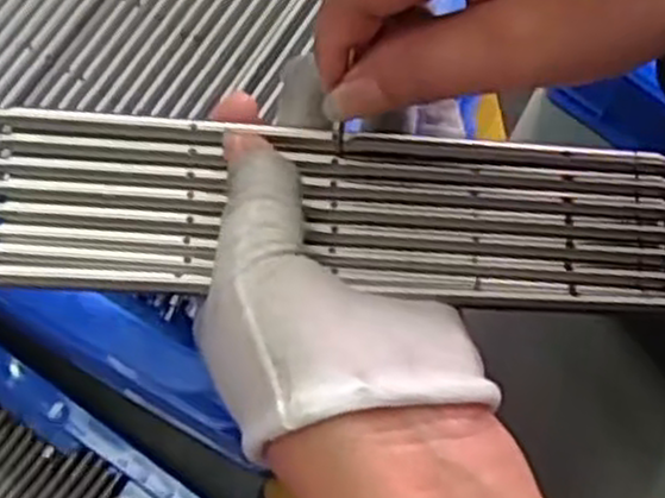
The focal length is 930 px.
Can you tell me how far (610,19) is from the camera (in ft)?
0.813

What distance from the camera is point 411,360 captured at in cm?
25.6

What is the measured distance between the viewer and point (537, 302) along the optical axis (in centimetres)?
30.1

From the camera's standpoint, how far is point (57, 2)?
17.65 inches

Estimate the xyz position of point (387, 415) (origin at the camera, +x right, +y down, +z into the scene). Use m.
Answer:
(0.015, 0.044, 0.246)

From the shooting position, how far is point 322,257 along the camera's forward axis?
0.305 metres

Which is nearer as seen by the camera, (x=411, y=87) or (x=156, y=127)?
(x=411, y=87)

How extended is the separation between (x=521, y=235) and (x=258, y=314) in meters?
0.106

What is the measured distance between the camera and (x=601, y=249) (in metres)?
0.315

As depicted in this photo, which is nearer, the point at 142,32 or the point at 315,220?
the point at 315,220

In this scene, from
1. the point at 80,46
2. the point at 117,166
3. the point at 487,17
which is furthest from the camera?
the point at 80,46

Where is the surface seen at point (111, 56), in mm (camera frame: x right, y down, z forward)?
(-107, -93, 447)

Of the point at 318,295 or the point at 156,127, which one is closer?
the point at 318,295

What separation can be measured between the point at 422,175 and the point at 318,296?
76mm

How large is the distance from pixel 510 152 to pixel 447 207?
0.097ft

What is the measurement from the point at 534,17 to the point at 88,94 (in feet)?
0.842

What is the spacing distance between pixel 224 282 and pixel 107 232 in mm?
60

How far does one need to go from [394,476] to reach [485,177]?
0.118m

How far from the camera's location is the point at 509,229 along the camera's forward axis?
1.031 ft

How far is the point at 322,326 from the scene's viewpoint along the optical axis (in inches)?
9.98

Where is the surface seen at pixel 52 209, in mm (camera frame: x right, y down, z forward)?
(-92, -13, 304)

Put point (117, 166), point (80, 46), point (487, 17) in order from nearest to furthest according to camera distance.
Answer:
point (487, 17)
point (117, 166)
point (80, 46)

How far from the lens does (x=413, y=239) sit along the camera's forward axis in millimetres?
312
